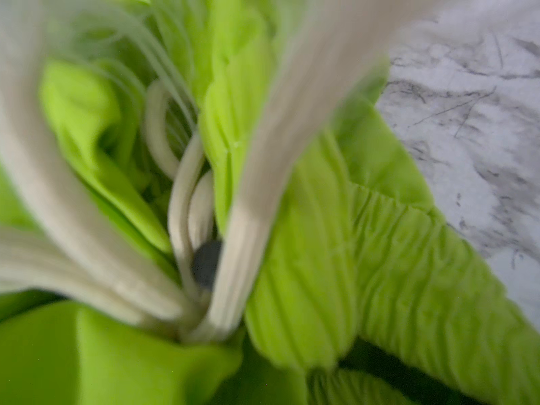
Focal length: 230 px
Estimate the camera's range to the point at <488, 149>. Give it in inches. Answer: 5.0 inches
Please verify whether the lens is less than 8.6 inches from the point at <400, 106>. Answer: Yes
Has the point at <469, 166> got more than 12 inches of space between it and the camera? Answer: No
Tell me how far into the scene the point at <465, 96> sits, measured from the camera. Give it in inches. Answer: 5.3 inches
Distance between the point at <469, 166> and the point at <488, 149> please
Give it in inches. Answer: 0.5 inches
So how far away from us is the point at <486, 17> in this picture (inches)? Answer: 5.7 inches
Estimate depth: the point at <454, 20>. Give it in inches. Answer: 5.7 inches
